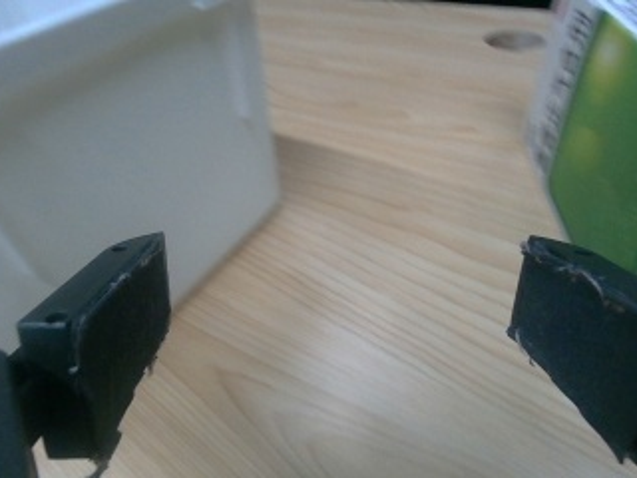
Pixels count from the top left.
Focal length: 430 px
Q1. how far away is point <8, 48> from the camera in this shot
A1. Approximately 0.099 metres.

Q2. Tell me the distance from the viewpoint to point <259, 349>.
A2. That's 0.179 metres.

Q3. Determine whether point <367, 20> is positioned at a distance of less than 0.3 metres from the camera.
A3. nope

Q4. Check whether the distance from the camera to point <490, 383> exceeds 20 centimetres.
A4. nope

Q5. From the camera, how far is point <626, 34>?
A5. The depth is 0.157 metres.

